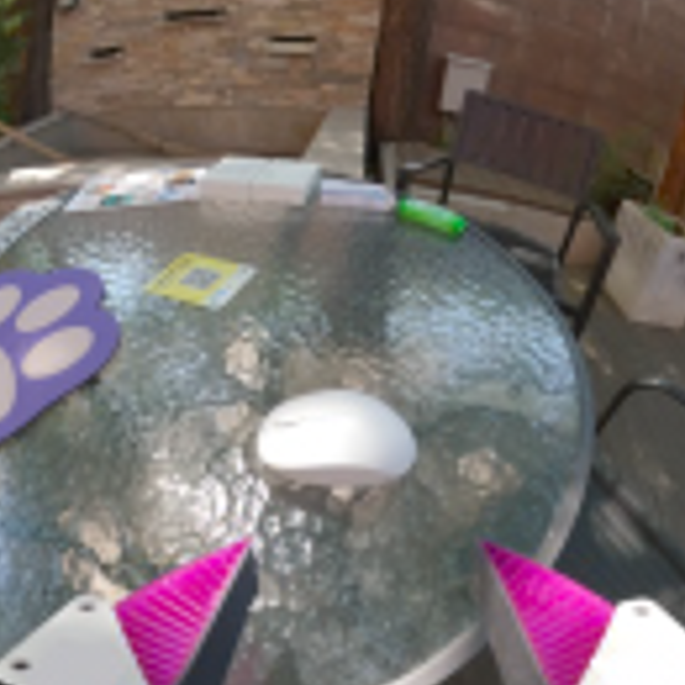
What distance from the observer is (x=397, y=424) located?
286 mm

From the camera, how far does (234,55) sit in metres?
2.739

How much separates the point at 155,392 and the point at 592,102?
385.1cm

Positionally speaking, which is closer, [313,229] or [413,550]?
[413,550]

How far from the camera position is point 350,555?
24.0 centimetres

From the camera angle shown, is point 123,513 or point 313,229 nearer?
point 123,513

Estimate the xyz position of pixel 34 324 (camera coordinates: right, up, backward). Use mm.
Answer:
(-291, 23, -363)

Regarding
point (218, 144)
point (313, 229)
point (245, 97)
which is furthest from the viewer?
point (218, 144)

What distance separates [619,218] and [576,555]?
2043 millimetres

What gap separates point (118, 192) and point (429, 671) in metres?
0.708

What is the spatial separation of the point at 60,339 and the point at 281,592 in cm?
28.6

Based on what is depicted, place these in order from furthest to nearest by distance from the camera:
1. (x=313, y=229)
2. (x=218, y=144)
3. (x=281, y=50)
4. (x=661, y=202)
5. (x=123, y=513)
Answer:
(x=218, y=144), (x=281, y=50), (x=661, y=202), (x=313, y=229), (x=123, y=513)

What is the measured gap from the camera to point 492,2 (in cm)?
251.0

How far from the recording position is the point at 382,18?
2.527 metres

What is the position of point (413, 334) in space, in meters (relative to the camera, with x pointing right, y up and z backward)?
(0.064, 0.008, -0.412)

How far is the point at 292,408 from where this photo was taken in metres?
0.287

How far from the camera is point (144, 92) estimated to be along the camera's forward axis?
288.3cm

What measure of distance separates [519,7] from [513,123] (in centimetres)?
224.3

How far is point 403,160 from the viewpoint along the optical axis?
2609 millimetres

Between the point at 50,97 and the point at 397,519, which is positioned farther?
the point at 50,97

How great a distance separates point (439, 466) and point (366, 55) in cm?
319.1

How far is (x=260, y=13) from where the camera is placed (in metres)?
2.535

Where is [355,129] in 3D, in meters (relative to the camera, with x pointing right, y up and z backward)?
(0.060, 1.159, -2.310)
